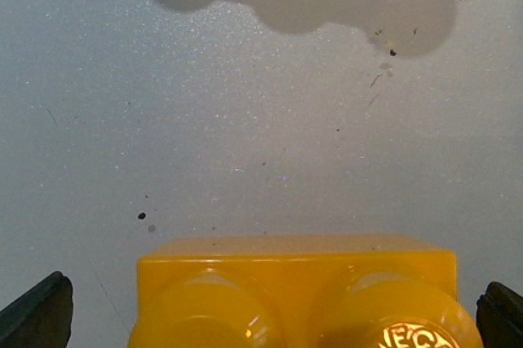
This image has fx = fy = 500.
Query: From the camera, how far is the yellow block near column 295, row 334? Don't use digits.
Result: Nine centimetres
